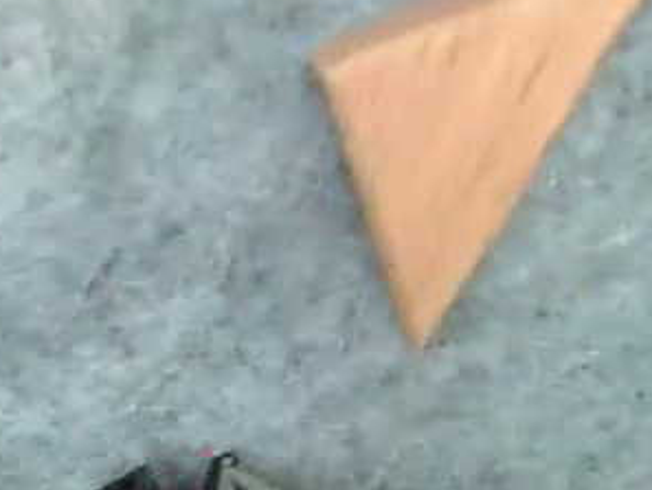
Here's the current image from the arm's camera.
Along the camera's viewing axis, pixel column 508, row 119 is 10 centimeters out.
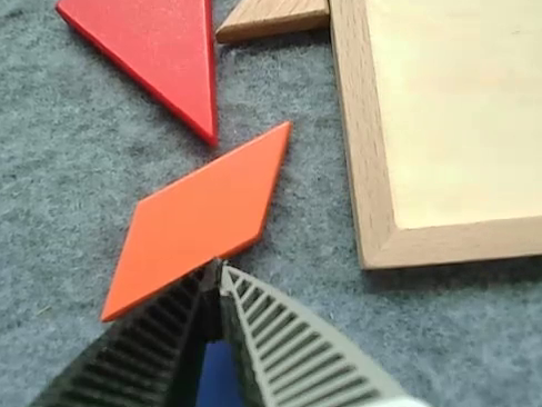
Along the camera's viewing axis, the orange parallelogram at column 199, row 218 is 14 centimeters out.
